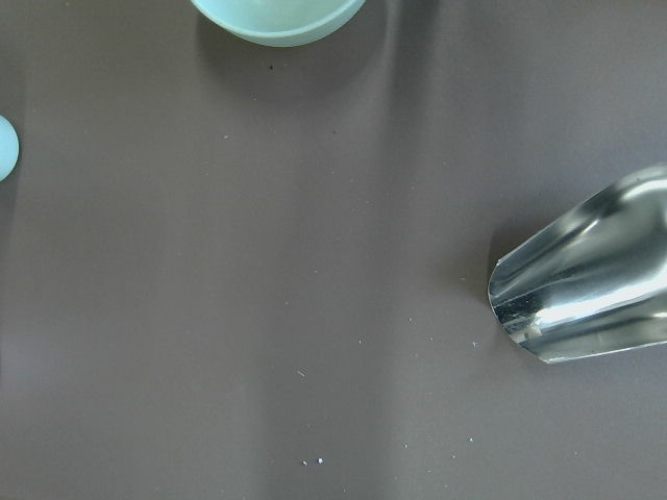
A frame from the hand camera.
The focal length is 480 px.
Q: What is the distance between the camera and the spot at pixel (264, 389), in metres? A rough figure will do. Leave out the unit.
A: 0.34
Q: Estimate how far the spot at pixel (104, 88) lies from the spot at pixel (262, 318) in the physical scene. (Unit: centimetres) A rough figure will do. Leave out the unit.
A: 21
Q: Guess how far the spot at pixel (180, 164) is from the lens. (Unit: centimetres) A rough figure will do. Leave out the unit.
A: 35
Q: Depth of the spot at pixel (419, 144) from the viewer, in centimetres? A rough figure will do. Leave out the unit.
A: 32
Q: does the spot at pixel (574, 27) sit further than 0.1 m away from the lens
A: yes
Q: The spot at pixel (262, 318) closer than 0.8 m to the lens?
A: yes
